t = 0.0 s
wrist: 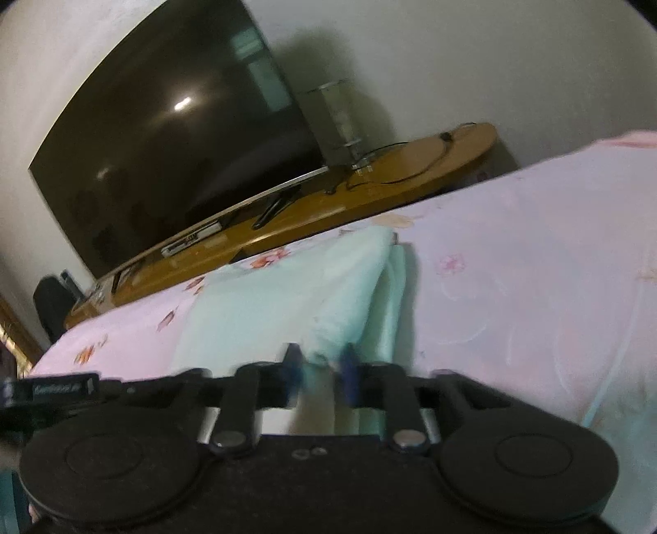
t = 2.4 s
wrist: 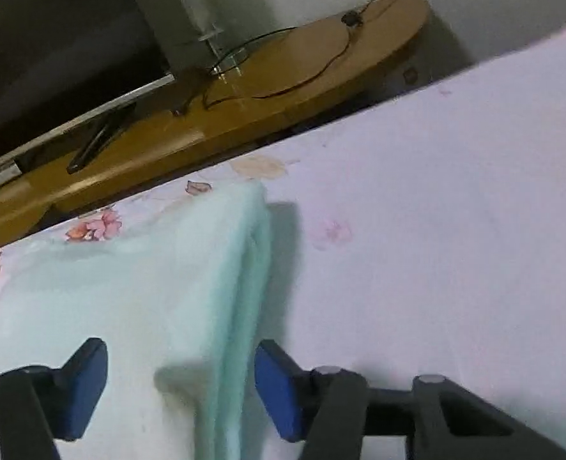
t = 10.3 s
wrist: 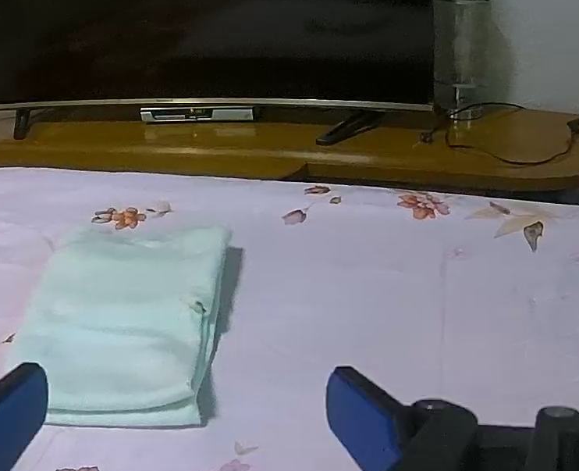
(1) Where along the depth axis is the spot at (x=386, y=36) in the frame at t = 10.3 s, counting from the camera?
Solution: 111.4 cm or so.
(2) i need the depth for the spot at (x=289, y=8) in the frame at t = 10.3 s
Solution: 113.2 cm.
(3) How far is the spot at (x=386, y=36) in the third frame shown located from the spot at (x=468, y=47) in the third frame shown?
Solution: About 22.1 cm.
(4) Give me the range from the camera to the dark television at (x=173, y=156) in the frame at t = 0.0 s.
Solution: I'd say 79.5 cm.
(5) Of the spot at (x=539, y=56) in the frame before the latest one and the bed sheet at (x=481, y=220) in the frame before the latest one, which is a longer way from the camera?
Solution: The spot at (x=539, y=56) in the frame before the latest one is deeper.
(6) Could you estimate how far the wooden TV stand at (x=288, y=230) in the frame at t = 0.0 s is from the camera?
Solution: 70.4 cm, roughly.
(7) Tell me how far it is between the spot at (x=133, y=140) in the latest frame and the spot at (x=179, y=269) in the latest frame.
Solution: Roughly 75.6 cm in a straight line.
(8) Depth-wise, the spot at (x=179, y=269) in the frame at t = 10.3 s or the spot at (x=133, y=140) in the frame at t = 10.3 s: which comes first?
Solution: Pretty sure it's the spot at (x=179, y=269) in the frame at t = 10.3 s.
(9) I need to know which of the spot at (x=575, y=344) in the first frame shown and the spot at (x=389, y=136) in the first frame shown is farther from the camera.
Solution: The spot at (x=389, y=136) in the first frame shown is further away.
